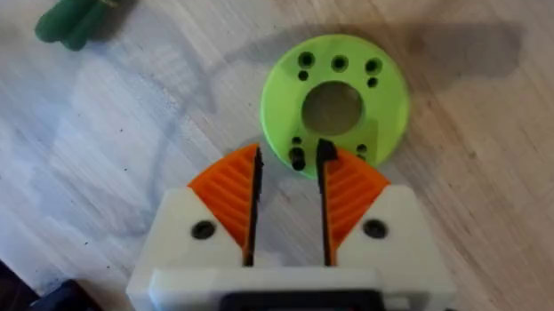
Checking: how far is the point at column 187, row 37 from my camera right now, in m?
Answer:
Maybe 0.215m.
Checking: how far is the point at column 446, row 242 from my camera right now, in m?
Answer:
Maybe 0.236m.
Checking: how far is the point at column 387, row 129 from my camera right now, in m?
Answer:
Maybe 0.199m.
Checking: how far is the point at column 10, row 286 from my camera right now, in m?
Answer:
Maybe 0.282m.
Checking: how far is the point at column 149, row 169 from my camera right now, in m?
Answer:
Maybe 0.243m.
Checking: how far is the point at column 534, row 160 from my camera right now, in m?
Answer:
Maybe 0.214m.
